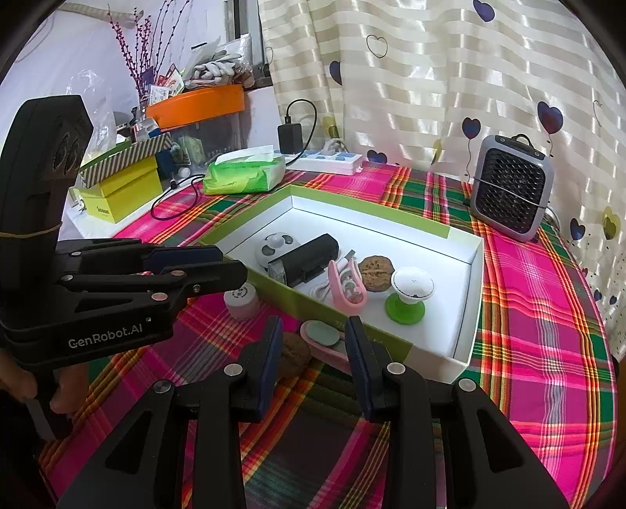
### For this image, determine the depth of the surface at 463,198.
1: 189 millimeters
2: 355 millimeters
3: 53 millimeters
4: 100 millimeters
2

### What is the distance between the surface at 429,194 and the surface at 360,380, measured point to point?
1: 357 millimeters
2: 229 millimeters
1

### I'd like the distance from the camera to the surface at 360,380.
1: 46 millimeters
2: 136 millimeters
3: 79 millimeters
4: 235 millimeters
3

